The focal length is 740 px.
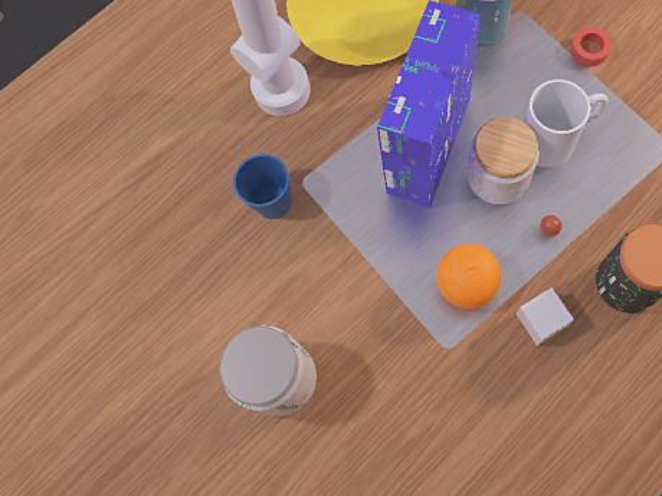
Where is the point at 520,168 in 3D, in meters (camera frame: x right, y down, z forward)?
(0.214, -0.089, 0.822)

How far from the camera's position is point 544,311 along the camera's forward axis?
83.3cm

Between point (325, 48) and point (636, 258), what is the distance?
19.28 inches

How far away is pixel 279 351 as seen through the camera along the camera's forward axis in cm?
77.3

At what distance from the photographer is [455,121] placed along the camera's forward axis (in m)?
0.88

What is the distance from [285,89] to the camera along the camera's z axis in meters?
0.95

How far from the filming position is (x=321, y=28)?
101.0 cm

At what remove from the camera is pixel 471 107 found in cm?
95.8

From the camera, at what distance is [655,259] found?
0.75 m

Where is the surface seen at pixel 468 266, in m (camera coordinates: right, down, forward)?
(0.155, 0.021, 0.830)

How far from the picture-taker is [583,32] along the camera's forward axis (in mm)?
947

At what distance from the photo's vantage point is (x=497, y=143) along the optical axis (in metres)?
0.83

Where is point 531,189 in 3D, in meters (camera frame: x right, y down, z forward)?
(0.253, -0.074, 0.918)
